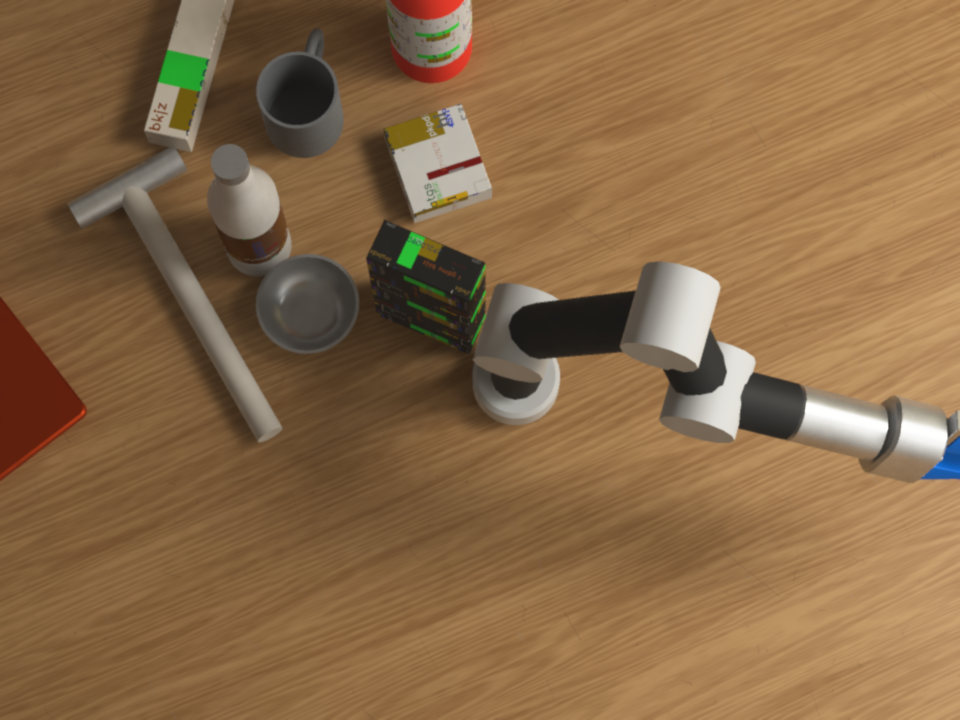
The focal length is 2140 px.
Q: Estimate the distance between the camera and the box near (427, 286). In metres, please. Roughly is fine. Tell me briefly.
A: About 1.8 m.
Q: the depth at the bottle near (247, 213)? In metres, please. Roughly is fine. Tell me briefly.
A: It's about 1.8 m away.
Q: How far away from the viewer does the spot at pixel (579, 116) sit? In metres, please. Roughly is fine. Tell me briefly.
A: About 2.0 m.
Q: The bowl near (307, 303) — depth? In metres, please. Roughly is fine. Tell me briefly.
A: Depth: 1.9 m.
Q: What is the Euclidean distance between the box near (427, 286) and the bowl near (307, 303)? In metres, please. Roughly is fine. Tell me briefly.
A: Approximately 0.2 m.
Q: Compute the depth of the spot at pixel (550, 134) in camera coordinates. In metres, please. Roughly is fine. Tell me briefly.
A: 2.0 m or so.
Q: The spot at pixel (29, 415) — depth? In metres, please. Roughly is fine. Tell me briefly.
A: The spot at pixel (29, 415) sits about 1.9 m away.
